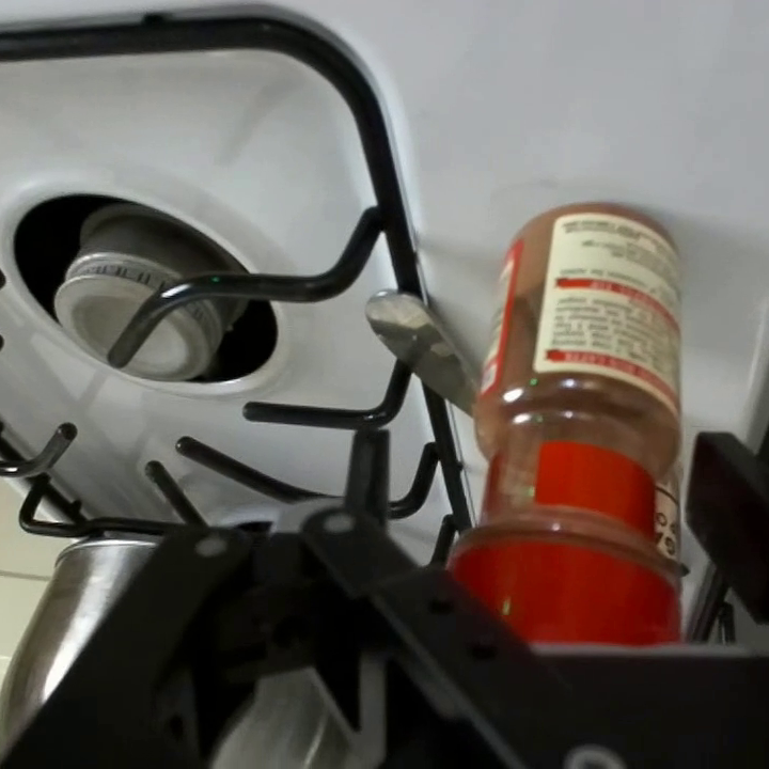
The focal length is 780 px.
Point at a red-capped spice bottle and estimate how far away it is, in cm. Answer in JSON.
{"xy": [561, 559], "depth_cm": 13.2}
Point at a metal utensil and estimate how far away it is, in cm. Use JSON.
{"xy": [409, 329], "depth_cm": 23.4}
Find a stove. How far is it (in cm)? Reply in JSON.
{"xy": [351, 135], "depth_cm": 19.9}
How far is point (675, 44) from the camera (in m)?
0.153
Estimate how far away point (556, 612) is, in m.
0.127
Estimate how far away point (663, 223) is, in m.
0.188
